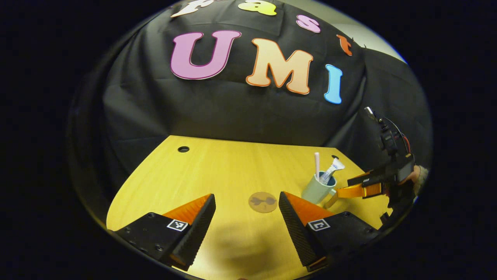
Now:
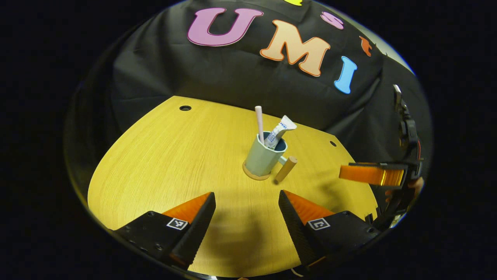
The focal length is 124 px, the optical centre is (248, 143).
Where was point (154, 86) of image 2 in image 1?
[149, 126]
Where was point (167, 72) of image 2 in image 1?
[159, 111]
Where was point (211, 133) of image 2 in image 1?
[213, 173]
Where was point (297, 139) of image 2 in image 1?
[297, 161]
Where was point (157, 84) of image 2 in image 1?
[151, 124]
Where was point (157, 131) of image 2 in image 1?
[160, 175]
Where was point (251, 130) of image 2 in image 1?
[251, 162]
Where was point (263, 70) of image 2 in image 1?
[252, 99]
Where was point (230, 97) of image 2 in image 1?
[225, 130]
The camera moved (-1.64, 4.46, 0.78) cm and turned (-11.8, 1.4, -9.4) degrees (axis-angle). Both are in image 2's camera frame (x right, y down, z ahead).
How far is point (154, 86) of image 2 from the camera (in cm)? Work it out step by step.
Same point in image 1: (149, 126)
Lens distortion: too large to triangulate
Depth by eye: about 40.0 cm
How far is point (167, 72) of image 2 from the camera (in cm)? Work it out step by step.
Same point in image 1: (159, 111)
Lens distortion: too large to triangulate
Depth by eye: about 38.7 cm
